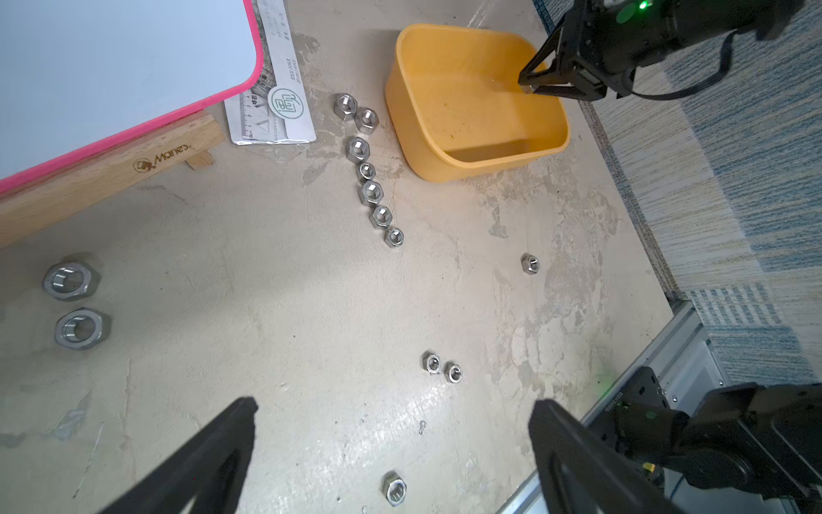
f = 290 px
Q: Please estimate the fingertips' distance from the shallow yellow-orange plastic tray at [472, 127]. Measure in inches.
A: 14.8in away.
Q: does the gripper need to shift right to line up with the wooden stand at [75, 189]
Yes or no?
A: No.
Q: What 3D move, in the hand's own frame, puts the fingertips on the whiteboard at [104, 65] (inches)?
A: Move the gripper 6.6in to the left, 4.0in up and 5.0in forward.
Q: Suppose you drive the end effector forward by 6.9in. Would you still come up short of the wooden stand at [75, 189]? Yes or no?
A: No.
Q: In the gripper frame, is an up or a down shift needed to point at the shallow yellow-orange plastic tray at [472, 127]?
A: For pointing at the shallow yellow-orange plastic tray at [472, 127], the required vertical shift in the gripper's frame is up.
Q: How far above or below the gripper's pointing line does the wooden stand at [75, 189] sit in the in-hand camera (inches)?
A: 1.6in up in the tool frame.
